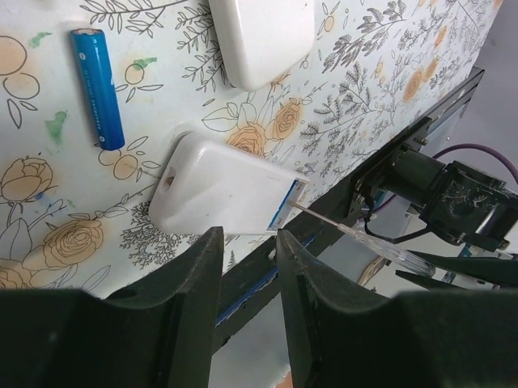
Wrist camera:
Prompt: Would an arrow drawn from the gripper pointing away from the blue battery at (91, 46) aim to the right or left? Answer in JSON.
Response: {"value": "right"}

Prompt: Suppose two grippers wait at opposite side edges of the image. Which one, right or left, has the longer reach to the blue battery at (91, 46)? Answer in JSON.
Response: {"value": "right"}

